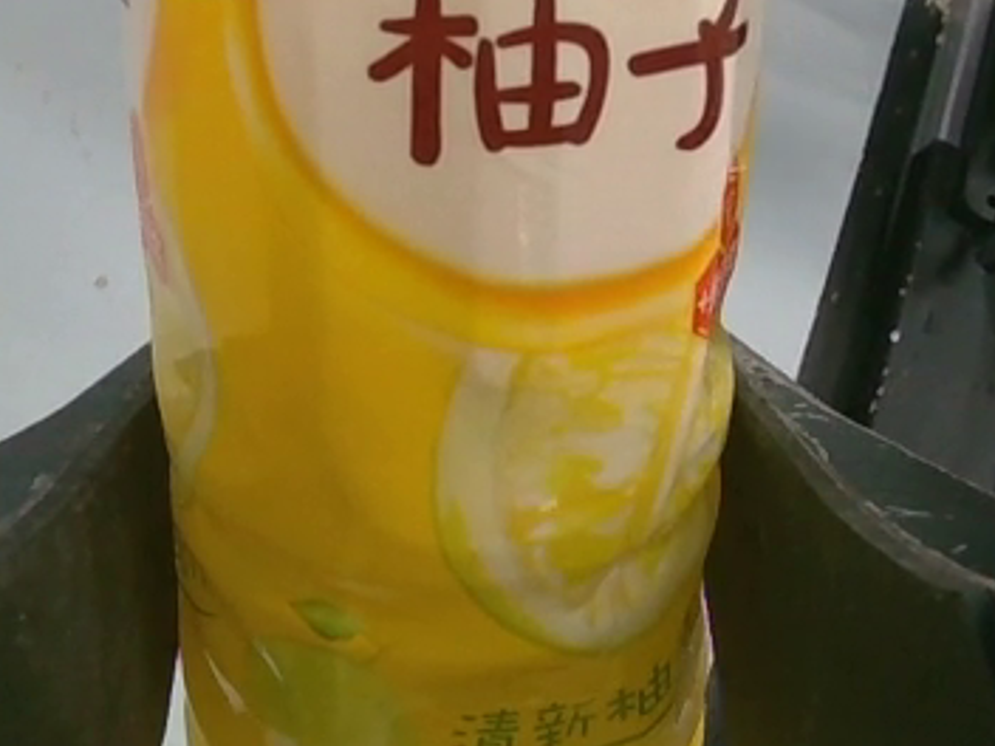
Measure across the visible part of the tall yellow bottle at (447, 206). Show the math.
Physical span ≈ 5.3 cm
Opposite edges: (142, 206), (739, 206)
Span in pixels = 739 − 142 = 597 px
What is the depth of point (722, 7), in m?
0.092
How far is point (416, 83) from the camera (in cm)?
8.4
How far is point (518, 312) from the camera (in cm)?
9.0
